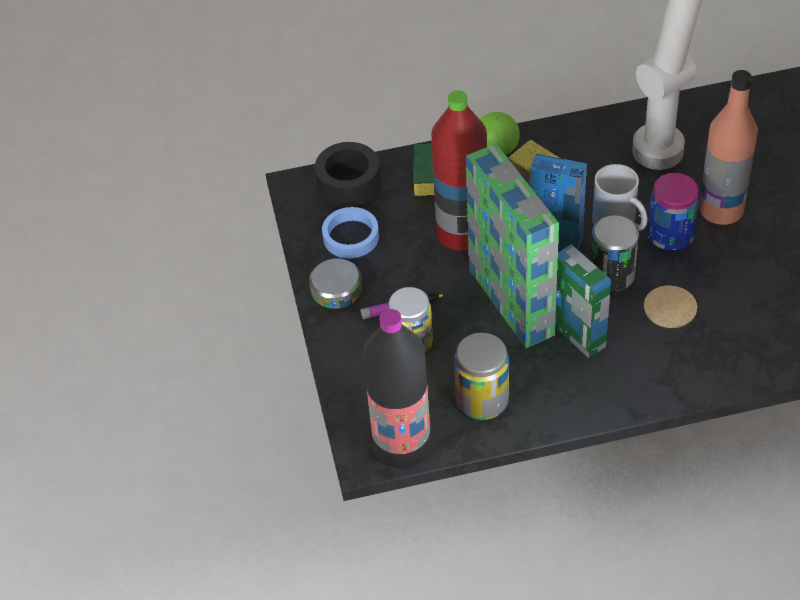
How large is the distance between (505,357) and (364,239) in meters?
0.436

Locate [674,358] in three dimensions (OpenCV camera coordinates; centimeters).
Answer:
(43.2, 9.2, 247.2)

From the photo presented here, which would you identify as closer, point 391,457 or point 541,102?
point 391,457

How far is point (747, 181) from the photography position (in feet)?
8.474

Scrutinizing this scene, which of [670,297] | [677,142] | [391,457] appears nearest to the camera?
[391,457]

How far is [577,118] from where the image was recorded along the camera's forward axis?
9.255ft

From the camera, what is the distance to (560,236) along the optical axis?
2.600m

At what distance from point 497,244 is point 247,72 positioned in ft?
5.378

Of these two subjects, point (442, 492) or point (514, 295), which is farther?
point (442, 492)

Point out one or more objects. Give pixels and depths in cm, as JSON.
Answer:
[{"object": "mug", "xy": [617, 194], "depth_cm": 256.5}]

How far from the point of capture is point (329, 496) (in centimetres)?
310.7

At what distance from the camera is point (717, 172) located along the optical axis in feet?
8.386

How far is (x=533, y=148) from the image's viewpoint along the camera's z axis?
2.737m

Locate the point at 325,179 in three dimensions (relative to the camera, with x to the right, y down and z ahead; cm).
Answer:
(-12.8, -20.7, 269.2)

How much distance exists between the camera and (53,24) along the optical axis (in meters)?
4.058

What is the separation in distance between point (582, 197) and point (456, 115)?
26.1 centimetres

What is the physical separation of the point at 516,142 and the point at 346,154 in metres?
0.297

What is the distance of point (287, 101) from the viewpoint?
3.829m
